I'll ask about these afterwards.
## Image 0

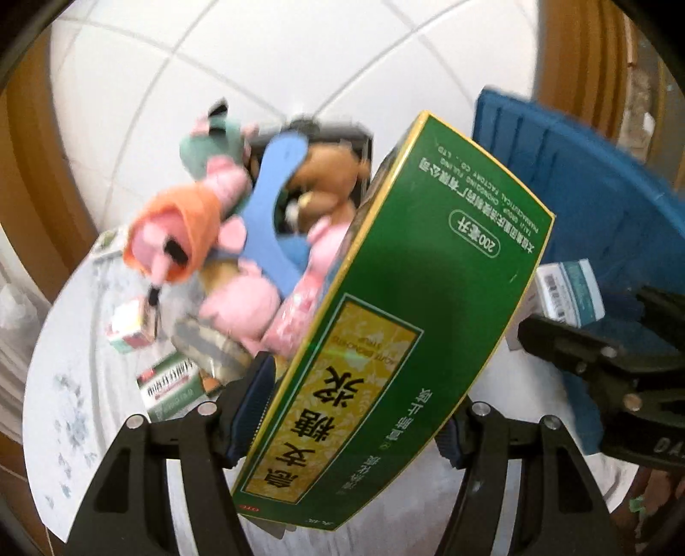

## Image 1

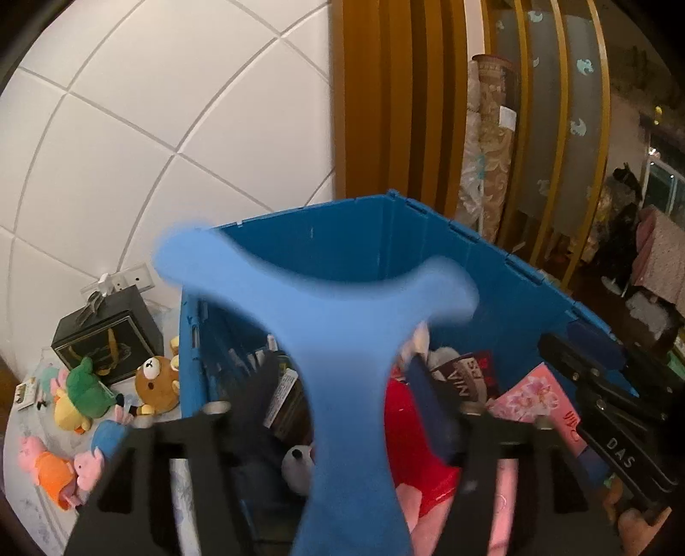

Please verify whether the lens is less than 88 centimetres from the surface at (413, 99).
Yes
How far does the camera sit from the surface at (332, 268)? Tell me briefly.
The surface at (332, 268) sits about 55.5 centimetres away.
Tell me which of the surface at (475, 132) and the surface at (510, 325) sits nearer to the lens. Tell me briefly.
It looks like the surface at (510, 325) is nearer.
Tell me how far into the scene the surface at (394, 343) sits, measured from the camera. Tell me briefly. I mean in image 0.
Maybe 6.7 centimetres.
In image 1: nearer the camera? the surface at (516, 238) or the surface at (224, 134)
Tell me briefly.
Pretty sure it's the surface at (224, 134).
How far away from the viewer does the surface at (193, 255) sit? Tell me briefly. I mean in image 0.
It's about 22.1 centimetres away.
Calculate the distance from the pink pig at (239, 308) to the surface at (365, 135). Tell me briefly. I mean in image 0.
That's roughly 36.5 centimetres.
